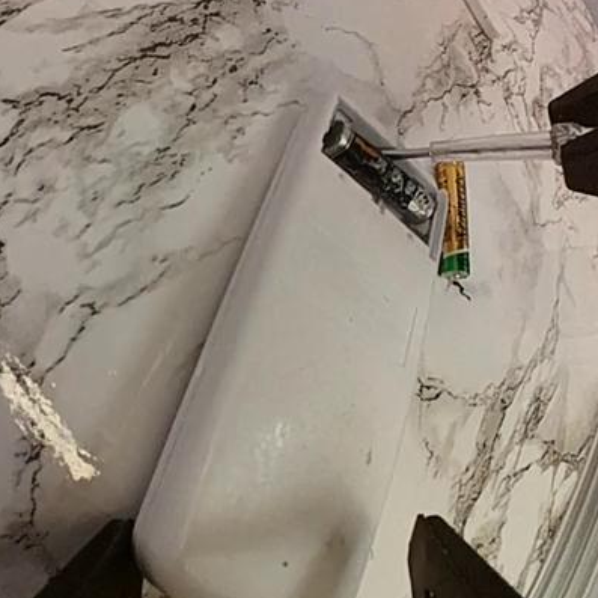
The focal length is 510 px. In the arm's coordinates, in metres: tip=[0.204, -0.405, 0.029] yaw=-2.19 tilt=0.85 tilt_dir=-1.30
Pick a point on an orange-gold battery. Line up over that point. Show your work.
Orange-gold battery: at (452, 262)
Going straight down, the gripper lands at: (275, 545)
Gap right in the picture ≈ 0.081 m
Gap up in the picture ≈ 0.071 m
Picture right, in the arm's axes = (cos(yaw), sin(yaw)) = (cos(-2.19), sin(-2.19)) = (-0.580, -0.814)
Picture up, in the arm's axes = (-sin(yaw), cos(yaw)) = (0.814, -0.580)
Move = gap right × picture right + gap up × picture up = 0.081 × (-0.580, -0.814) + 0.071 × (0.814, -0.580) = (0.011, -0.107) m
Target = tip + move = (0.204, -0.405) + (0.011, -0.107) = (0.215, -0.512) m
Length of the move = √(0.011² + (-0.107)²) = 0.108 m
Lined up before moving (within 0.02 m)? 0.108 ≥ 0.02, so no
